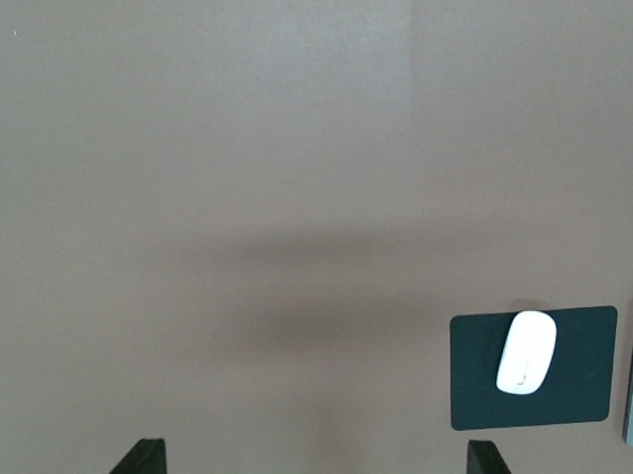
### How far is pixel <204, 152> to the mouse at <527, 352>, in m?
0.45

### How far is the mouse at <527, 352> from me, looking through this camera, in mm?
603

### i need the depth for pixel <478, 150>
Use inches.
22

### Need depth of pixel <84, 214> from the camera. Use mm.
607

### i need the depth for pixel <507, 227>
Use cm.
58

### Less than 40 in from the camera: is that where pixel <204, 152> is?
yes

